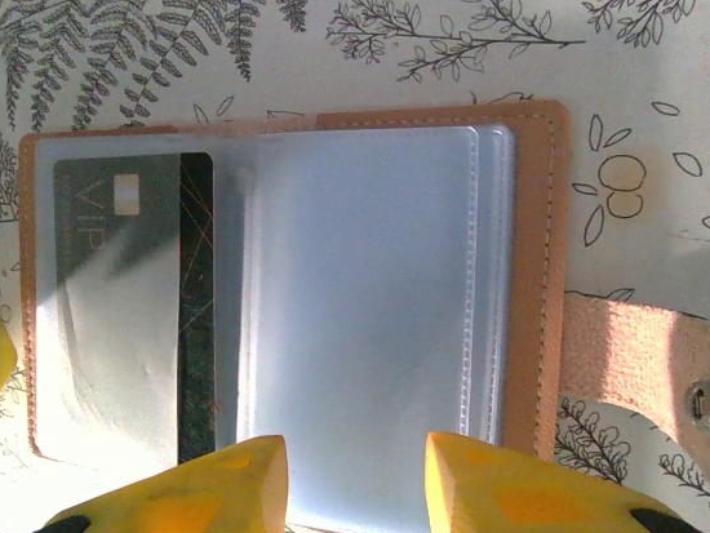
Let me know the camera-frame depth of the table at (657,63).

approximately 10.2 centimetres

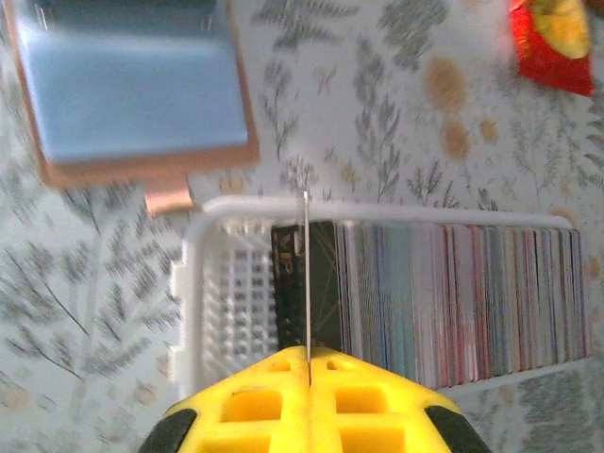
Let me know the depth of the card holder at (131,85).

approximately 17.6 centimetres

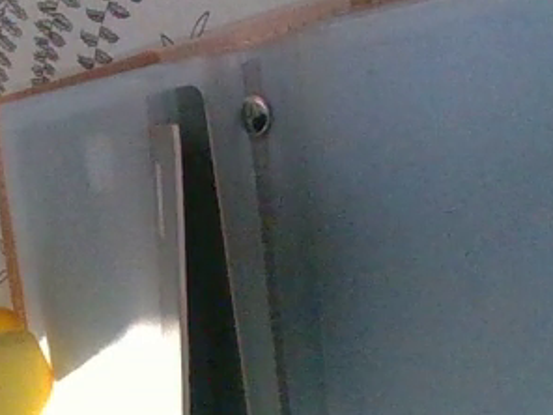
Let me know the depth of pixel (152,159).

approximately 13.3 centimetres

